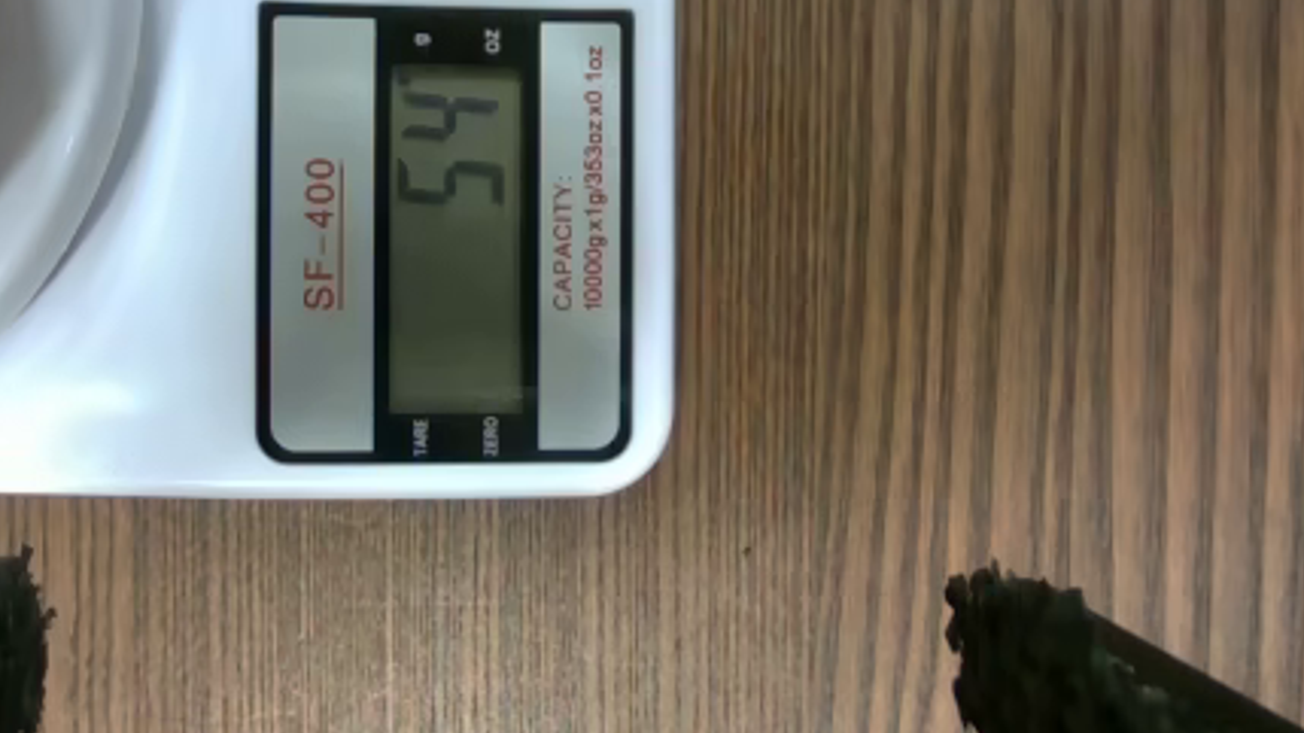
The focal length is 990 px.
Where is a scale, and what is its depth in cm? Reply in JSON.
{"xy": [284, 272], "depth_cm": 14.6}
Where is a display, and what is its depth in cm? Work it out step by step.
Position in the image: (457, 190)
Opposite edges: (455, 68), (455, 412)
Span in the image = 412 − 68 = 344 px
Actual span ≈ 5.1 cm
Depth = focal length × actual span / span in the image = 990 × 5.1 / 344 = 14.7 cm
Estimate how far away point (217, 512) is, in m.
0.168
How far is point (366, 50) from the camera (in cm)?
14.6
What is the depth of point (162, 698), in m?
0.168
